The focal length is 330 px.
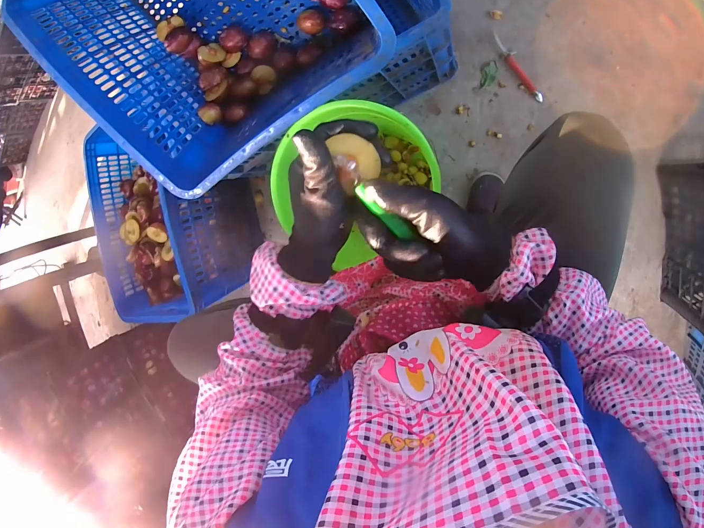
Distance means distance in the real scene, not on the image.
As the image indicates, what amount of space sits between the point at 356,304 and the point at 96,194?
77.7 cm

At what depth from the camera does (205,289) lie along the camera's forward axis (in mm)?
698

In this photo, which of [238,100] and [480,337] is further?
[238,100]

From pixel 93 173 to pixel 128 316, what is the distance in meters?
0.417

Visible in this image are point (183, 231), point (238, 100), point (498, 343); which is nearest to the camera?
point (498, 343)

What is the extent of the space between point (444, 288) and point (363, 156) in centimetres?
20.9

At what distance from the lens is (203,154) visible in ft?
1.544

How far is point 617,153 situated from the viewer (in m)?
0.235

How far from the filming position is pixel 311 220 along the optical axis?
0.281 meters

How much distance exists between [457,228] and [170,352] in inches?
18.82

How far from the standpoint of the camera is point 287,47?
19.90 inches

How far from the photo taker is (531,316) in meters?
0.281

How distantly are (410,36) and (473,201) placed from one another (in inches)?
14.50

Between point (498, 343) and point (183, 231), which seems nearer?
point (498, 343)

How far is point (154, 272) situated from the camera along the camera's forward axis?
2.526 feet

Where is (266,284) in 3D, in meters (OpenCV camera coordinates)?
(-0.081, 0.019, 0.302)

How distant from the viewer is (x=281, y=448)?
226mm

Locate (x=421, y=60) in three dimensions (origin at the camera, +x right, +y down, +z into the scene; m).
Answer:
(0.111, -0.338, 0.455)

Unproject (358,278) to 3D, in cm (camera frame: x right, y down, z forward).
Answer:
(0.9, 2.1, 48.2)

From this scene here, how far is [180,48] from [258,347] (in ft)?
1.817

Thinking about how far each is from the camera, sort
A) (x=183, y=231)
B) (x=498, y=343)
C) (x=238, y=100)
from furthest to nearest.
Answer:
(x=183, y=231)
(x=238, y=100)
(x=498, y=343)

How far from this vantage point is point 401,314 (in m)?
0.366
